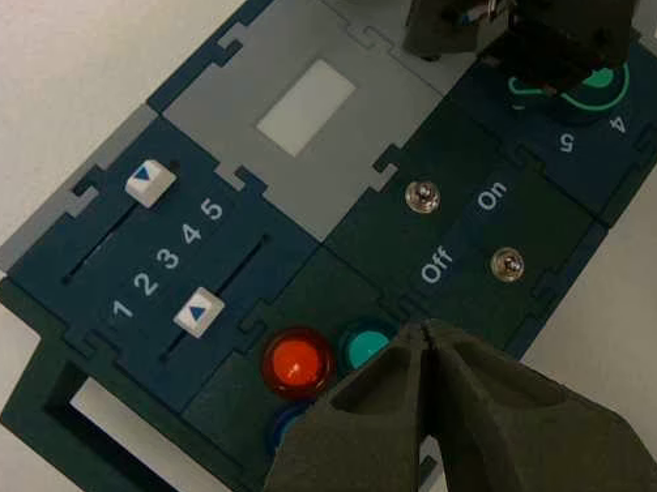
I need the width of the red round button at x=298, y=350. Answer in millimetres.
around 31 mm

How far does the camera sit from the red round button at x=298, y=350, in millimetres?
around 252 mm

